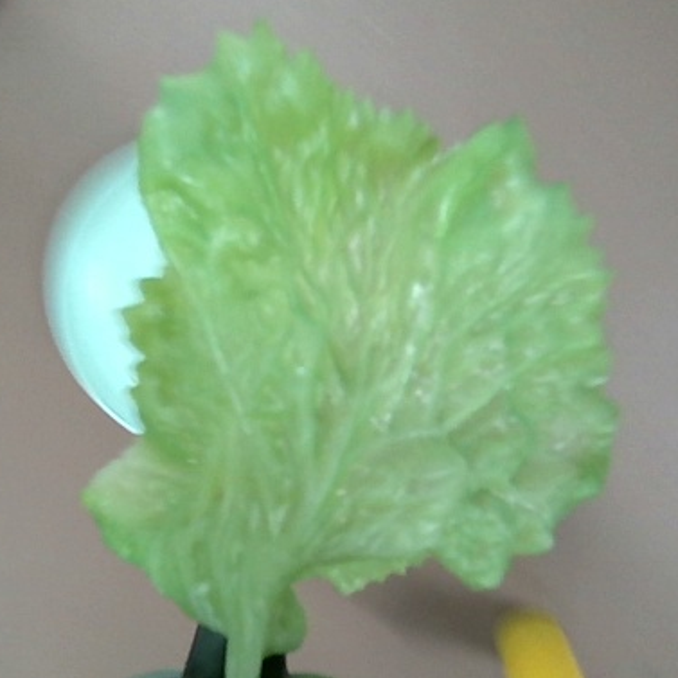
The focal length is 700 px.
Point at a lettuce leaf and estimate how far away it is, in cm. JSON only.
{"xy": [367, 335], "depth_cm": 12.8}
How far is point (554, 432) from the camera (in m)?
0.138
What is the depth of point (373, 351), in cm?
12.8
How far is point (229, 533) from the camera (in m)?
0.132
